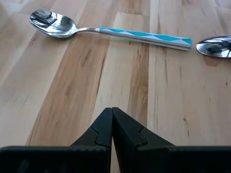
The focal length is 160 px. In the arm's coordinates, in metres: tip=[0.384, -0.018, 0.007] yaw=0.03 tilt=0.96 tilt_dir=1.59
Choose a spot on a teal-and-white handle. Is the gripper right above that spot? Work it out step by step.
Teal-and-white handle: at (136, 35)
Spot straight below the gripper: (111, 124)
Offset right in the picture ≈ 0.031 m
Offset up in the picture ≈ 0.096 m
Picture right, in the arm's axes = (cos(yaw), sin(yaw)) = (cos(0.03), sin(0.03)) = (1.000, 0.030)
Picture up, in the arm's axes = (-sin(yaw), cos(yaw)) = (-0.030, 1.000)
Move = offset right × picture right + offset up × picture up = 0.031 × (1.000, 0.030) + 0.096 × (-0.030, 1.000) = (0.028, 0.097) m
Goal = tip + move = (0.384, -0.018) + (0.028, 0.097) = (0.412, 0.079) m
Length of the move = √(0.028² + 0.097²) = 0.101 m
Lined up (within 0.02 m)? 0.101 ≥ 0.02, so no
